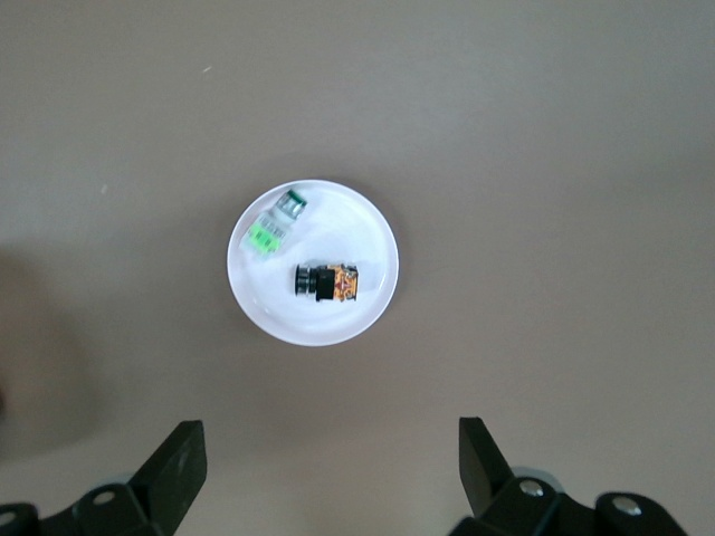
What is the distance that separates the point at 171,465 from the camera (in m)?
0.123

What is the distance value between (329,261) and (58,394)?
0.368 metres

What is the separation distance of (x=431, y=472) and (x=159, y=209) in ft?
1.528

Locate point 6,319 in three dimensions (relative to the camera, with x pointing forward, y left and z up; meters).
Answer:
(0.491, 0.406, -0.058)

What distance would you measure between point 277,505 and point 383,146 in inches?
18.77

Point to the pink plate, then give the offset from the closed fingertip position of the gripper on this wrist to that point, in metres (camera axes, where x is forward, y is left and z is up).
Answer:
[335, 319], offset (0.335, 0.017, 0.002)

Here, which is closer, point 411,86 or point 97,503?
point 97,503

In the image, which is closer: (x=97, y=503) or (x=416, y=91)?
(x=97, y=503)

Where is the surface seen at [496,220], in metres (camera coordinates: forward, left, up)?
(0.479, -0.152, 0.055)

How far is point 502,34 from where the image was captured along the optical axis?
429mm

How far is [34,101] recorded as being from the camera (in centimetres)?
43.2

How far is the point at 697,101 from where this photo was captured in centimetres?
45.2

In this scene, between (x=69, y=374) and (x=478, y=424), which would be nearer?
(x=478, y=424)

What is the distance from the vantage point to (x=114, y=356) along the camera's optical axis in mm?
507

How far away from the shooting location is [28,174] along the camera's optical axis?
450 mm

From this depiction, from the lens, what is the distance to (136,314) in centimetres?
49.4

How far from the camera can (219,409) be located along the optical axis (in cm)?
53.0

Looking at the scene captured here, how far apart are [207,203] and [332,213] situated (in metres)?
0.135
